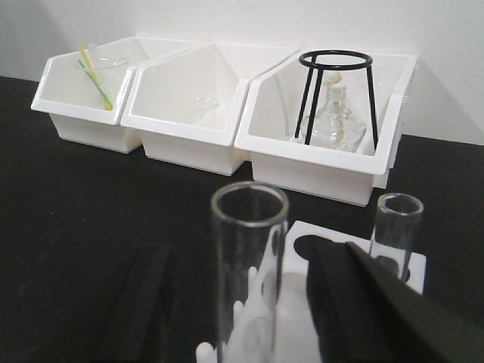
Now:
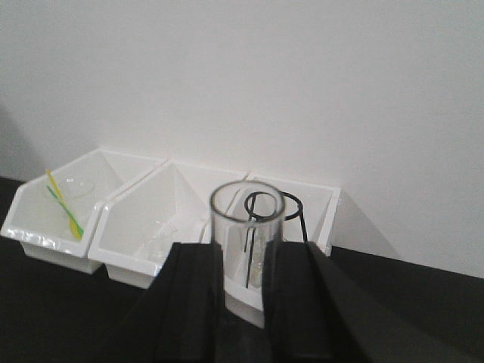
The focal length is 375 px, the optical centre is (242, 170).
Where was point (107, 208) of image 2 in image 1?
[140, 72]
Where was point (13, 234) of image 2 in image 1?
[42, 106]
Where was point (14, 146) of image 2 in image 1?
[50, 44]
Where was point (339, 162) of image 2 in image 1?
[418, 20]
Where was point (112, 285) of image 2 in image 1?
[148, 161]
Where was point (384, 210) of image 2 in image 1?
[473, 80]
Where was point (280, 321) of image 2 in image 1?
on the gripper
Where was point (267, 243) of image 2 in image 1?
moved
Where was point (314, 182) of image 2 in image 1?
[383, 51]
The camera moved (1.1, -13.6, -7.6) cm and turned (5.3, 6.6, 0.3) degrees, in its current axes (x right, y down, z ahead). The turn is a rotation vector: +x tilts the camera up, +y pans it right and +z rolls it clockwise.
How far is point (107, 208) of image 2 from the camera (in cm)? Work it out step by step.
Same point in image 1: (140, 72)
Lens distortion: small
Without the rotation = (140, 72) rotated by (-5.3, -6.6, -0.3) degrees = (94, 106)
Parallax in y = 106 − 208 = -102 px
Pixels from centre = 106 − 170 = -64 px
Depth = (focal length × move down − pixels from centre × move ahead) ÷ parallax = (375 × (-13.6) − (-64) × (-7.6)) ÷ (-102) = (-5100 − 486.4) ÷ (-102) = -5586.4 ÷ (-102) = 54.8 cm
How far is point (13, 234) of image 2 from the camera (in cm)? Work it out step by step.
Same point in image 1: (42, 106)
Lens distortion: small
Without the rotation = (42, 106) rotated by (-5.3, -6.6, -0.3) degrees = (-15, 139)
Parallax in y = 139 − 234 = -95 px
Pixels from centre = 139 − 170 = -31 px
Depth = (focal length × move down − pixels from centre × move ahead) ÷ parallax = (375 × (-13.6) − (-31) × (-7.6)) ÷ (-95) = (-5100 − 235.6) ÷ (-95) = -5335.6 ÷ (-95) = 56.2 cm
